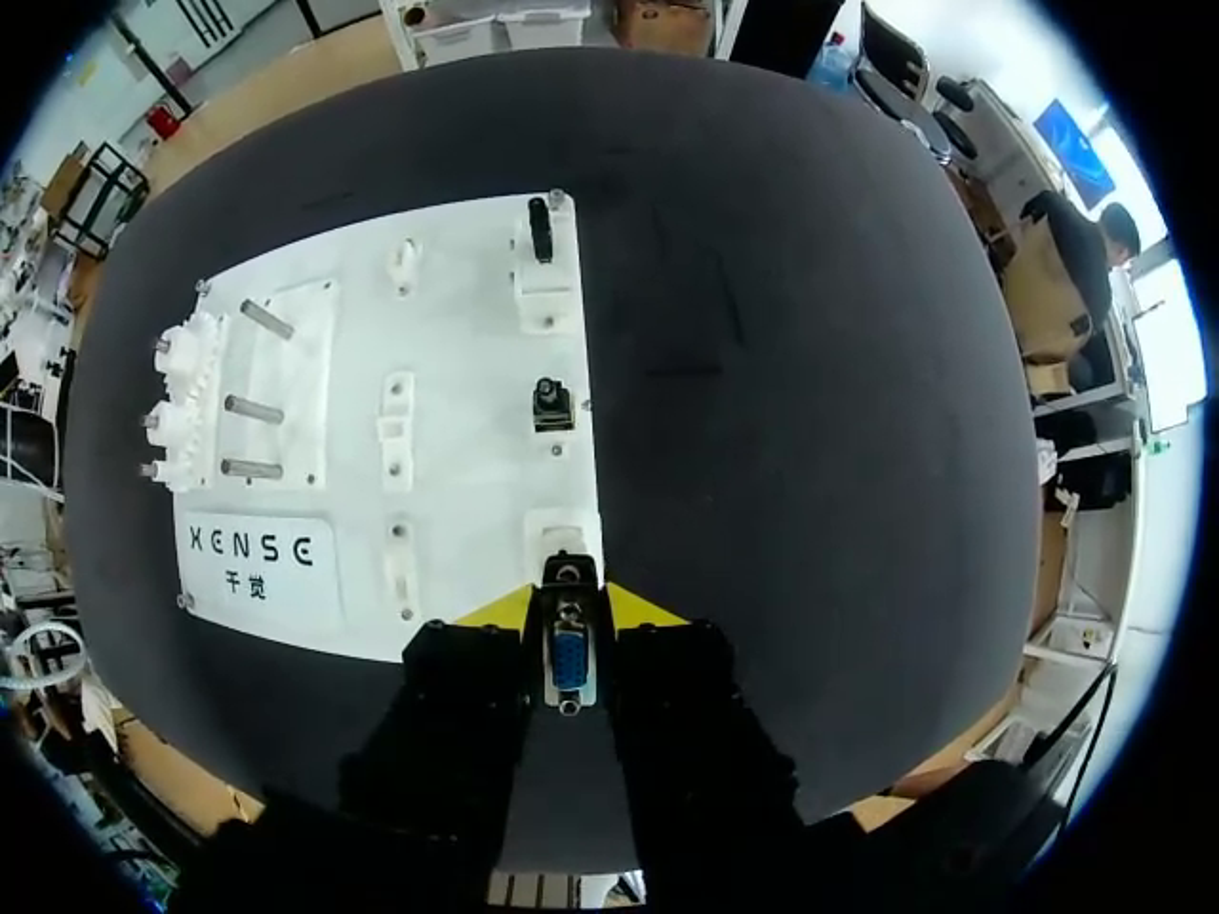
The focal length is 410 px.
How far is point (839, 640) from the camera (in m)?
0.186
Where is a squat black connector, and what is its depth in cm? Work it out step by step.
Location: (549, 404)
Edge pixels: (553, 379), (553, 431)
Apparent size = 431 - 379 = 52 px
Physical size: about 2.1 cm
Distance = focal length * physical size / apparent size = 410 * 2.1 / 52 = 16.6 cm
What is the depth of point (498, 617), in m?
0.089
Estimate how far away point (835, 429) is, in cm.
19.9
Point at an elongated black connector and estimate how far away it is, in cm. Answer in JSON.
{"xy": [538, 233], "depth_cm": 15.2}
